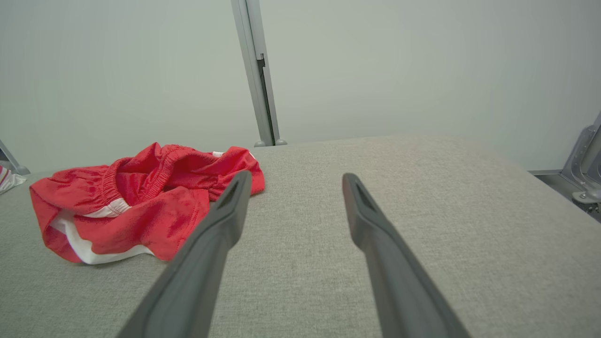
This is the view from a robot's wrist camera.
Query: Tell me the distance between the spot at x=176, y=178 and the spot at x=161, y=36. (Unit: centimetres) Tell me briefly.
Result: The Euclidean distance from the spot at x=176, y=178 to the spot at x=161, y=36 measures 52.4 cm.
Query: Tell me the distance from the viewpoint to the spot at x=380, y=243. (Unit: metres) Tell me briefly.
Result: The distance from the camera to the spot at x=380, y=243 is 0.072 m.
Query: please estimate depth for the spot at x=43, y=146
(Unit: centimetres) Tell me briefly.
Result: The depth of the spot at x=43, y=146 is 78.6 cm.
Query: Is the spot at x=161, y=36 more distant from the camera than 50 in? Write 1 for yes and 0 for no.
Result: 0
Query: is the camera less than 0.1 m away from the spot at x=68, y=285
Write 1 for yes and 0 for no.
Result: 0
